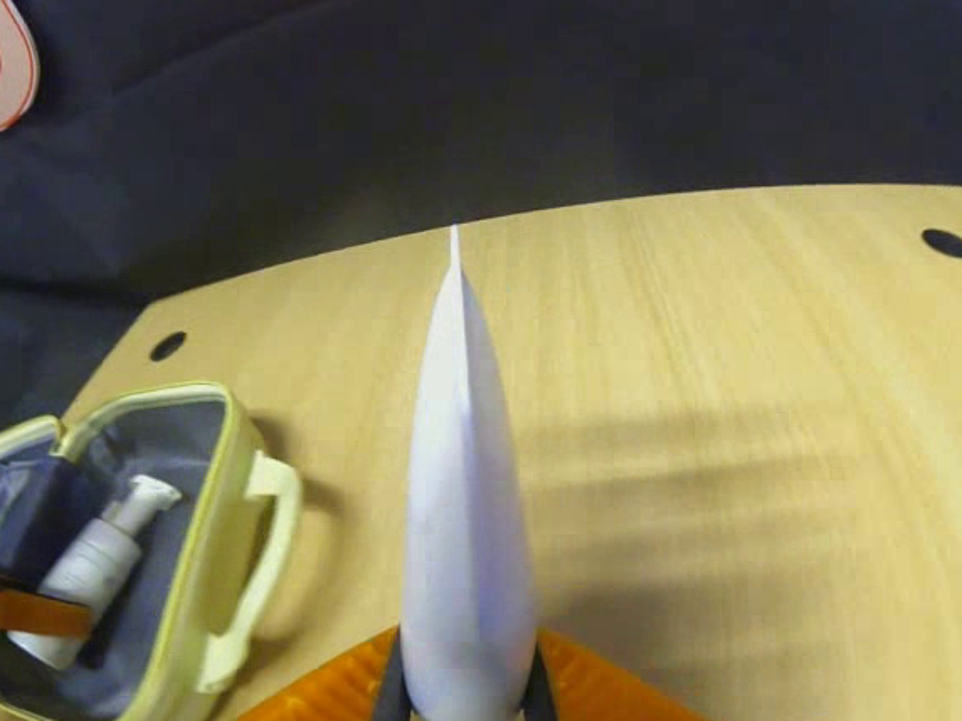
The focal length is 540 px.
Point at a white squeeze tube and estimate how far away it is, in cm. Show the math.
Pixel: (471, 577)
Opposite edges: (409, 484), (517, 490)
Size in pixels = sqrt((517 - 409)^2 + (490 - 484)^2) = 108 px
Real size: about 2.3 cm
Distance = focal length * real size / size in pixels = 540 * 2.3 / 108 = 11.5 cm
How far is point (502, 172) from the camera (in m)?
0.482
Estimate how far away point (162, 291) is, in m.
0.634
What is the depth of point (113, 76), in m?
0.350
